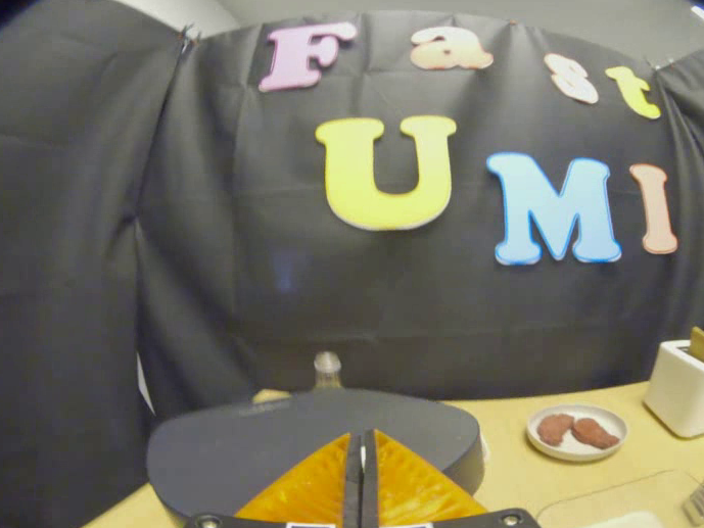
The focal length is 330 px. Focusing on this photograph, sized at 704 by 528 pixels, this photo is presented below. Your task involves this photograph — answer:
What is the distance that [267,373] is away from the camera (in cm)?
78.5

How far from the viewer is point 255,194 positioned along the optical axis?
0.791m

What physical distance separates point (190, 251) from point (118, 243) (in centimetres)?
22.2

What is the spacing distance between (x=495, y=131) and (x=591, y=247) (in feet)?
1.388

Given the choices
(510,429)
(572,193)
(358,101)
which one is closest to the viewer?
(510,429)

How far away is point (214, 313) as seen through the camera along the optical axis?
0.798m

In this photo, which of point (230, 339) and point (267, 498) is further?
point (230, 339)

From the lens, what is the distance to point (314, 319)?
2.510ft

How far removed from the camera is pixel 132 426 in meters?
0.635

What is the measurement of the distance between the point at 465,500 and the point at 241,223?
81.2 centimetres

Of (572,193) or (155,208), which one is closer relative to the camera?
(572,193)

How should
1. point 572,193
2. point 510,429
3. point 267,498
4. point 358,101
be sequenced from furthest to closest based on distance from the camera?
point 358,101 → point 572,193 → point 510,429 → point 267,498

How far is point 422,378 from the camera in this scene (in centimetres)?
72.9

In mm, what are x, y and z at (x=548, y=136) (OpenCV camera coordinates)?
(526, -407, 710)

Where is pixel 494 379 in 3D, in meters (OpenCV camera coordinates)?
(0.350, 0.320, 0.703)

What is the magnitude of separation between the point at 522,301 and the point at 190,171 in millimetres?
955

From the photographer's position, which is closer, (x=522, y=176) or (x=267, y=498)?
(x=267, y=498)

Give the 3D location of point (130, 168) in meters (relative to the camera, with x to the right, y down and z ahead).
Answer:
(-0.647, -0.329, 0.756)

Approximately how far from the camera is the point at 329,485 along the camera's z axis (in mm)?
92

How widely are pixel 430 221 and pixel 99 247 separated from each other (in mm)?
841

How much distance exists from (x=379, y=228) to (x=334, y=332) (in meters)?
0.298

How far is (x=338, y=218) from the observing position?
2.481 ft

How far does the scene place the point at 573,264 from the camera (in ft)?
2.237
